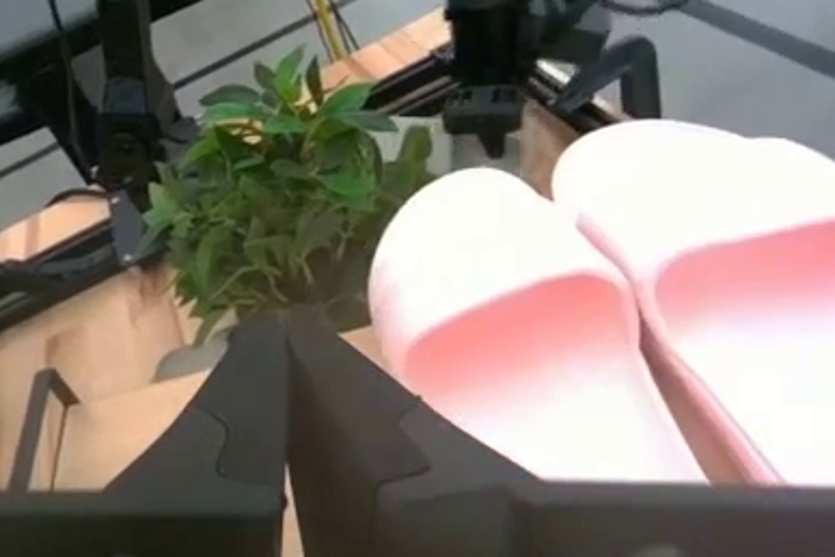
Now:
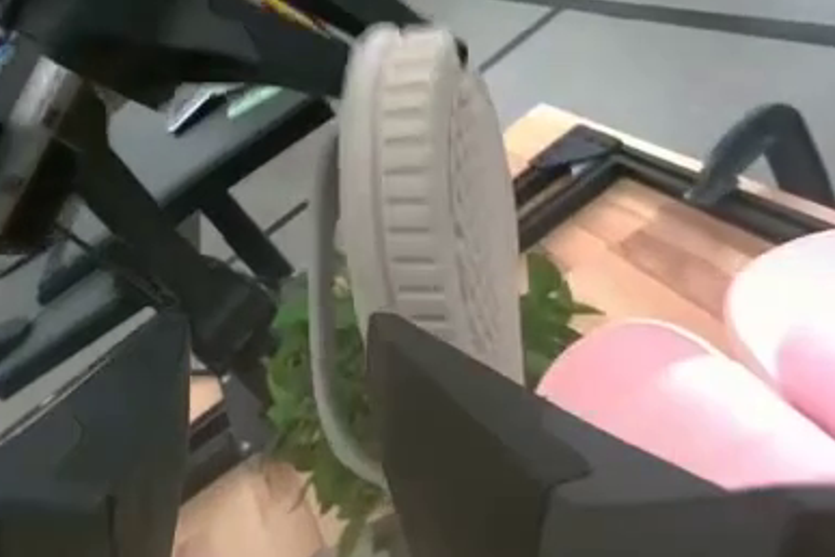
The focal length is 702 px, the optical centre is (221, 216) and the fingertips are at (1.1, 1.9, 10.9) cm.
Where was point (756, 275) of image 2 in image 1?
[571, 155]
